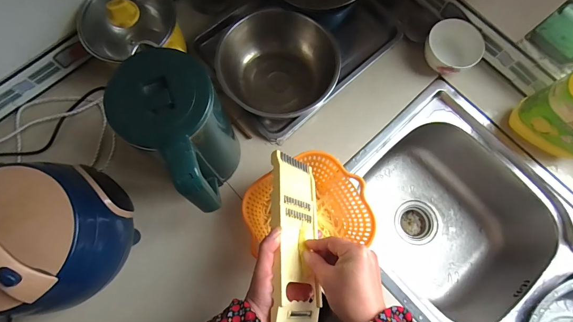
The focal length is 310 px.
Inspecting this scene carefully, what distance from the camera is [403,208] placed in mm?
786

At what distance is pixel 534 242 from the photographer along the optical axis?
64.3cm

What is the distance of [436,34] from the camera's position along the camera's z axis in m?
0.667

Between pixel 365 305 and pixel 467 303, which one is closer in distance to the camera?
pixel 365 305

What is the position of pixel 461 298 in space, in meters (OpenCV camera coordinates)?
(0.392, 0.308, 0.692)

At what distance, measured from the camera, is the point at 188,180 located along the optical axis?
344 millimetres

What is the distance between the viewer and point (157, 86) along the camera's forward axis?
0.371 m

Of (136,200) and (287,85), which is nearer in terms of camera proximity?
(136,200)

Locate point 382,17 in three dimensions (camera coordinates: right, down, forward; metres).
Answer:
(0.215, -0.322, 0.694)

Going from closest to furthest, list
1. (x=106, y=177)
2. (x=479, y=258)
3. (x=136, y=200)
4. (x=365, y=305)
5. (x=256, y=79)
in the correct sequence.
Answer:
(x=365, y=305) → (x=106, y=177) → (x=136, y=200) → (x=256, y=79) → (x=479, y=258)

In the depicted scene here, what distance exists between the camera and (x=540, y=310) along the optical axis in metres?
0.552

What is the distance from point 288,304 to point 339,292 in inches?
2.80

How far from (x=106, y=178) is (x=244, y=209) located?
229 millimetres

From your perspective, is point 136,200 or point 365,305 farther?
point 136,200

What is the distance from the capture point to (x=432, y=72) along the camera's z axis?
0.669 meters

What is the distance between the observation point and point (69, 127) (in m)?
0.597

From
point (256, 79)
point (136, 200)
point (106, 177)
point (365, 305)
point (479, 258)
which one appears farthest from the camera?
point (479, 258)

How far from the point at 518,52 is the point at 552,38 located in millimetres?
53

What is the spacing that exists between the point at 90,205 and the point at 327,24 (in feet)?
1.768

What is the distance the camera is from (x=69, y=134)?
596 millimetres

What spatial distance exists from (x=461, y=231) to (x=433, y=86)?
37.7 centimetres

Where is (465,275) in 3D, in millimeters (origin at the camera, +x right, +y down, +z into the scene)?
(424, 271, 732)

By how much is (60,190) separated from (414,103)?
0.635 meters
